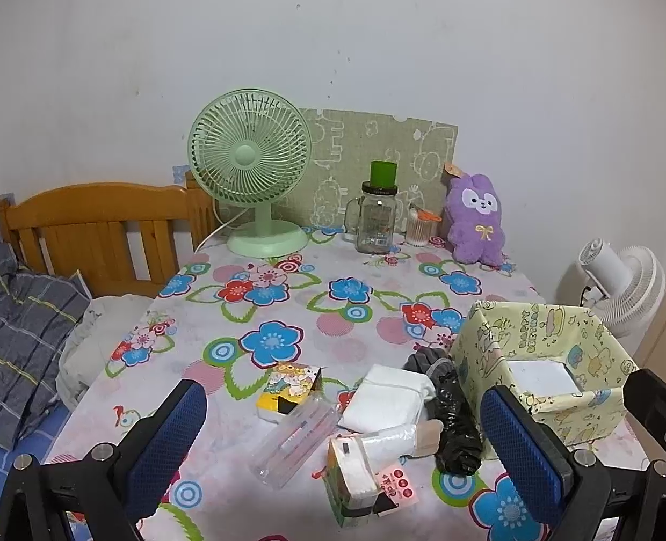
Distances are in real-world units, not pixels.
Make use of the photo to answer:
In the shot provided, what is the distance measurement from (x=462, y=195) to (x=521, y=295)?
0.847 ft

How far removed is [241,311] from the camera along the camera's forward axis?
48.1cm

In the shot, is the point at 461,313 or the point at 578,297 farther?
the point at 578,297

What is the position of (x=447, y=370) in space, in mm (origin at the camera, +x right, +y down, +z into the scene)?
(128, 111, 343)

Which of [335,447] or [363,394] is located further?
[363,394]

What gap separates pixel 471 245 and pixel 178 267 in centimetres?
75.2

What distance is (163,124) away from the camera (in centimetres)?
68.8

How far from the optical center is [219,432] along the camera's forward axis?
11.52 inches

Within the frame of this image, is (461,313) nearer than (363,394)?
No

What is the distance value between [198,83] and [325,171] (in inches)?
15.08

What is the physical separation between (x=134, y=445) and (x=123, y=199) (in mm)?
876

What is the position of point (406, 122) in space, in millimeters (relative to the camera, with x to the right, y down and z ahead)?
(166, -341, 689)

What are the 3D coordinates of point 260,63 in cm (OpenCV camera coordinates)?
(-16.6, -47.1, 63.1)

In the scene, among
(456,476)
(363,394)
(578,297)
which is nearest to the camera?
(456,476)

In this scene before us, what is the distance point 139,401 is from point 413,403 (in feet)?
1.000

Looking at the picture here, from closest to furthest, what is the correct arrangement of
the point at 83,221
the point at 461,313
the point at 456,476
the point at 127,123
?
the point at 456,476, the point at 461,313, the point at 127,123, the point at 83,221

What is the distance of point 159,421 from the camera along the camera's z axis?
0.256ft

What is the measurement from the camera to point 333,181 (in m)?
0.761

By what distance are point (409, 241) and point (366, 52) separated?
452 millimetres

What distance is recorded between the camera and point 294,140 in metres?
0.521

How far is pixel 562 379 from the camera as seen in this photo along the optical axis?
0.355 meters

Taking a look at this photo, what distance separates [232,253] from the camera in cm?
65.7

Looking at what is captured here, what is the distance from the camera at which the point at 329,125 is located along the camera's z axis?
70.2 centimetres
